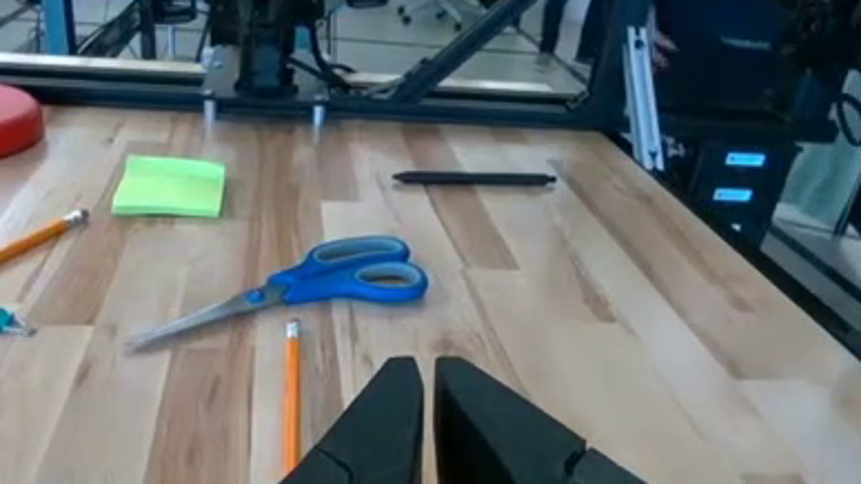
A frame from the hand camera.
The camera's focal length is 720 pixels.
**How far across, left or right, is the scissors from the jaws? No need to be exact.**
My estimate is 2 centimetres left.

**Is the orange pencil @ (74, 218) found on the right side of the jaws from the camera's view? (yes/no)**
no

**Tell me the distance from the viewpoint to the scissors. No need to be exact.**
I'd say 45 centimetres.

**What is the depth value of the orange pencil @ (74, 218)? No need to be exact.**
49 centimetres or so.

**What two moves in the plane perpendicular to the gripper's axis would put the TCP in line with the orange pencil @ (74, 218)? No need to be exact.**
The gripper should go 22 centimetres left and 8 centimetres down.

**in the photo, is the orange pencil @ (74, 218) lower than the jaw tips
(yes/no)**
No.

